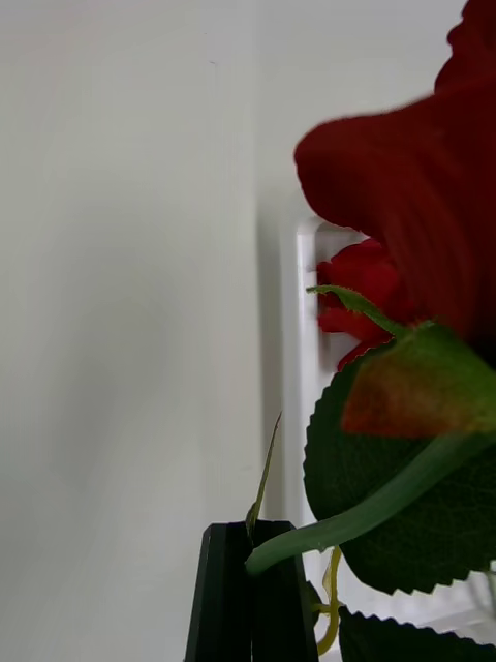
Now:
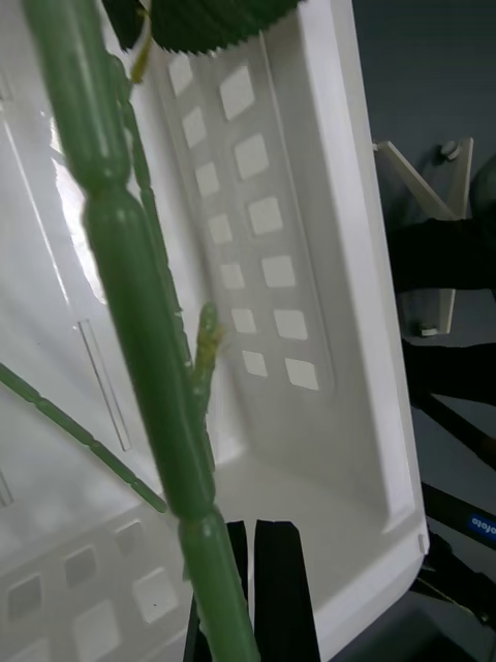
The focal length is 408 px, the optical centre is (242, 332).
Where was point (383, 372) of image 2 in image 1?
out of view
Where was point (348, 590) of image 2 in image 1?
out of view
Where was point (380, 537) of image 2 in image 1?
out of view
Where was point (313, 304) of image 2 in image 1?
out of view
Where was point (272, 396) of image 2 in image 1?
out of view
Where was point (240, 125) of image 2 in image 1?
out of view
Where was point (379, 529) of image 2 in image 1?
out of view
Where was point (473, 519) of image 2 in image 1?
out of view
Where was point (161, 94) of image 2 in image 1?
out of view
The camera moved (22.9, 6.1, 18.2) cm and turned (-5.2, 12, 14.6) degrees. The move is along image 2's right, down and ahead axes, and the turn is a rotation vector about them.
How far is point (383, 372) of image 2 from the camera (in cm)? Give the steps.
Same point in image 1: out of view, so can't triangulate
Estimated depth ≈ 16.4 cm
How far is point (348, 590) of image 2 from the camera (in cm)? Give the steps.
Same point in image 1: out of view, so can't triangulate
Estimated depth ≈ 15.6 cm
